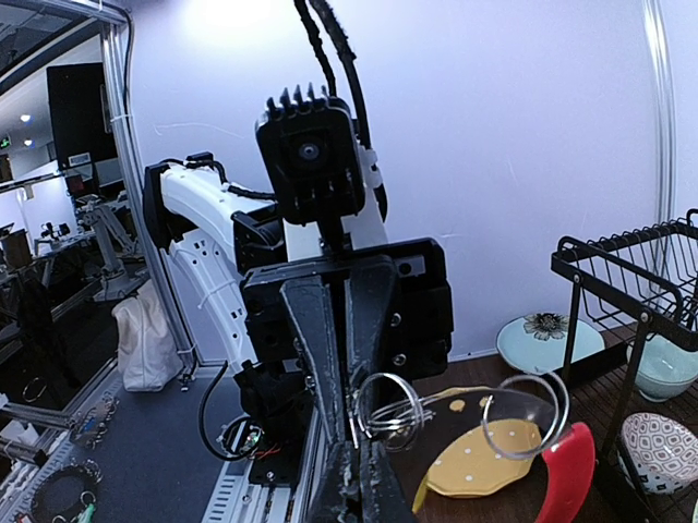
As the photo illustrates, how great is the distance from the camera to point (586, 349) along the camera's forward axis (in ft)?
1.773

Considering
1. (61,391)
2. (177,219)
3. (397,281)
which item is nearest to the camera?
(397,281)

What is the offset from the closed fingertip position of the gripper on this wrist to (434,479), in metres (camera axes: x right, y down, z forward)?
(0.095, 0.212, 0.292)

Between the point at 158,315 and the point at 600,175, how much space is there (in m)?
0.894

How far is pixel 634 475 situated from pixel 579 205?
0.486 m

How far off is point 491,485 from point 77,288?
4.268m

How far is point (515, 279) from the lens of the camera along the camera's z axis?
2.109 ft

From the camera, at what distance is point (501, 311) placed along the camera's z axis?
0.664 meters

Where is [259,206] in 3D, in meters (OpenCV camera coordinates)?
(-0.085, -0.047, 0.323)

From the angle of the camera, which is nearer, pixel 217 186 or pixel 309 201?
pixel 309 201

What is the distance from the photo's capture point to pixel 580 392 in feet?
1.505

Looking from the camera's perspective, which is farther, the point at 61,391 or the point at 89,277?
the point at 89,277

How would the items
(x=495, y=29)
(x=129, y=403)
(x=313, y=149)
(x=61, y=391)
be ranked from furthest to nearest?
1. (x=61, y=391)
2. (x=129, y=403)
3. (x=495, y=29)
4. (x=313, y=149)

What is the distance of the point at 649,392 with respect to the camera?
36.9 cm

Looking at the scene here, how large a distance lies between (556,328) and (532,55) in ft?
1.618

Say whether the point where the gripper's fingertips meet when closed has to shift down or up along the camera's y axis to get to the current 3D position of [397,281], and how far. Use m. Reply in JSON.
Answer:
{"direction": "up", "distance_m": 0.045}

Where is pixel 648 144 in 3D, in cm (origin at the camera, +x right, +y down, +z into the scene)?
(57.4, -22.3, 54.0)

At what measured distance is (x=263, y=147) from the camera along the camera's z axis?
0.126m

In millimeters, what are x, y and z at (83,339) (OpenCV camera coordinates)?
(-2279, 683, 2495)

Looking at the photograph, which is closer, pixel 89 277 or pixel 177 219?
pixel 177 219

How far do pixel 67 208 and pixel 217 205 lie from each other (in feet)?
13.476

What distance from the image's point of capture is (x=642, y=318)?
0.237m

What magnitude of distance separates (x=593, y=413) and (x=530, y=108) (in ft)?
1.606

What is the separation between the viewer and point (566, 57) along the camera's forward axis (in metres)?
0.501

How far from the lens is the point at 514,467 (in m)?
0.369

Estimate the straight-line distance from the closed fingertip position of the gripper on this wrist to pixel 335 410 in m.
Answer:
0.019

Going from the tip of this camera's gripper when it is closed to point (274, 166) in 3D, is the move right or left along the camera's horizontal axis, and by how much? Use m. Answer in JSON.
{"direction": "left", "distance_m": 0.031}
